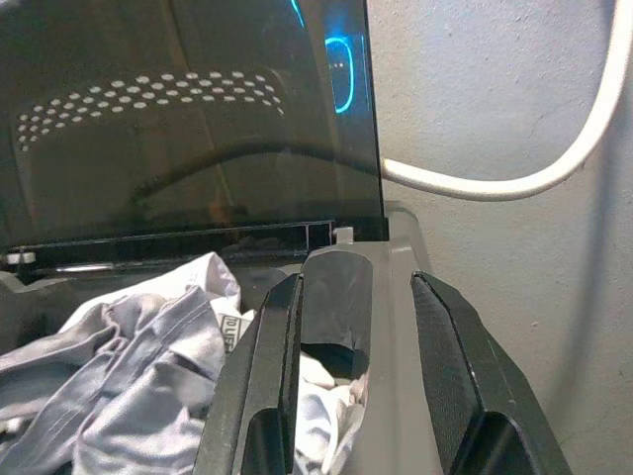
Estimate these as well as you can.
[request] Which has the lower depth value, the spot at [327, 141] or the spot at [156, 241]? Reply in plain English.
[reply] The spot at [327, 141] sits closer.
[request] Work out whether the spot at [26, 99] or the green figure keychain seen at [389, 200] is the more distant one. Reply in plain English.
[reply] This image doesn't seem to have a green figure keychain in it.
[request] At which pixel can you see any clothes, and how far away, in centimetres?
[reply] [128, 366], 22.4 centimetres
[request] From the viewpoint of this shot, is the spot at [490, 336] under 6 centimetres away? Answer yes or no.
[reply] No
